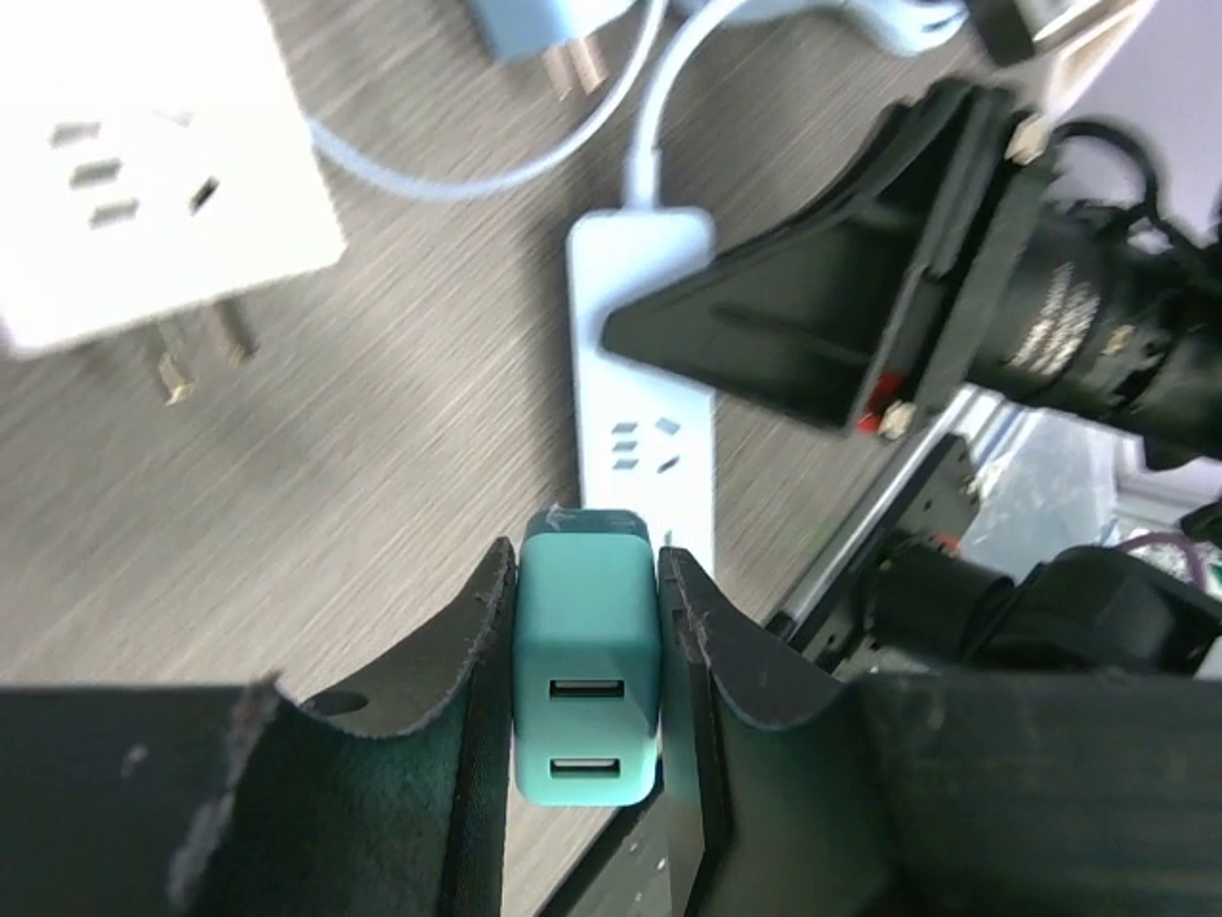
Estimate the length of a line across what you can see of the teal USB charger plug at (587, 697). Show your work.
True size: about 5.3 cm
Opposite edges: (587, 511), (587, 805)
Size in the image = 805 - 511 = 294 px
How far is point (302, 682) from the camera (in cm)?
22.8
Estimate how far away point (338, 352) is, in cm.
21.1
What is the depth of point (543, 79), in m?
0.23
